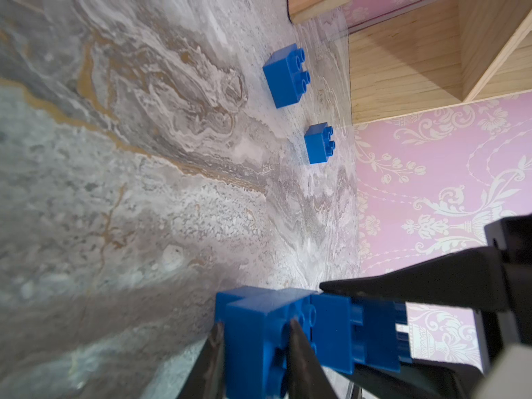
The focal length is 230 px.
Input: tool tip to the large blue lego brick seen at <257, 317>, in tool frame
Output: right 0.0 inches; up 0.5 inches; back 0.2 inches
